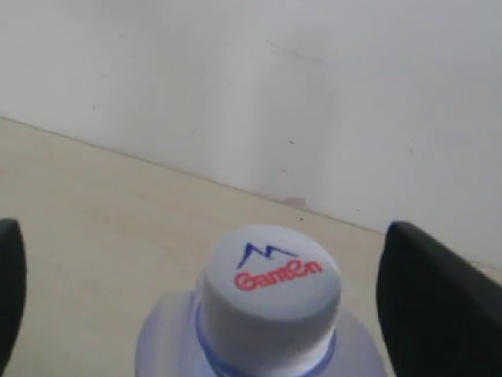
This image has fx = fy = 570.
Input: How do I reposition the tool tip sideways and up or down so it's aimed at the white cap located at (x=270, y=281), in m?
Output: Right by 0.014 m / down by 0.011 m
Input: How far in front of the tool tip does the white cap located at (x=270, y=281) sit along the gripper's pointing direction, ignoring sideways offset, in m?
Output: 0.008 m
